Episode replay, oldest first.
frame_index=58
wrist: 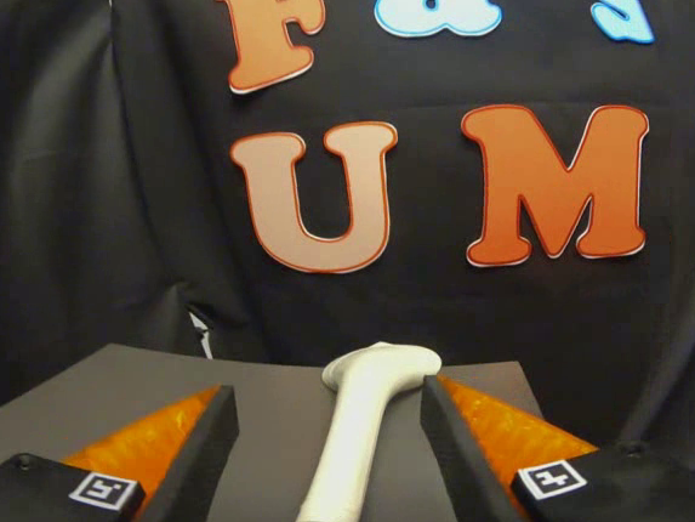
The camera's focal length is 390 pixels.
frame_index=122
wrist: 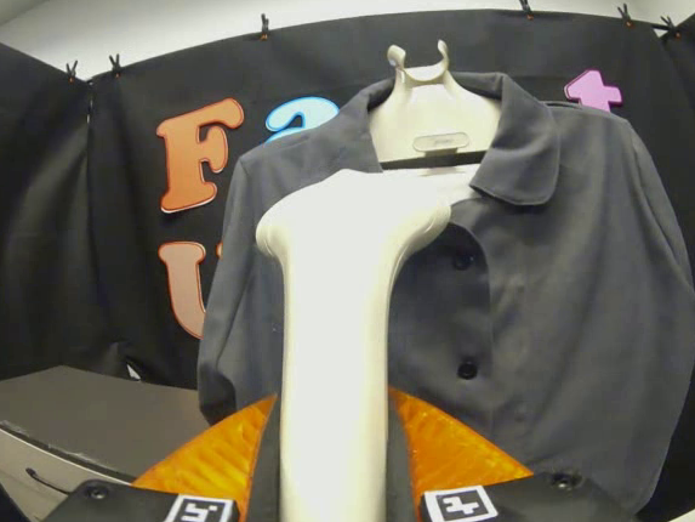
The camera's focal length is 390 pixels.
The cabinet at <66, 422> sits 40.4 cm from the camera.
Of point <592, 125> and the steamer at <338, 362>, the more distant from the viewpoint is point <592, 125>.
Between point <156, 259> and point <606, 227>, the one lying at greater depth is point <156, 259>.
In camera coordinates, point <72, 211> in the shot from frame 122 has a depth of 100.4 cm.
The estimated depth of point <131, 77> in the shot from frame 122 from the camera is 103.5 cm.
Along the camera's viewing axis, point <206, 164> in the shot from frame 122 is 104.9 cm out.
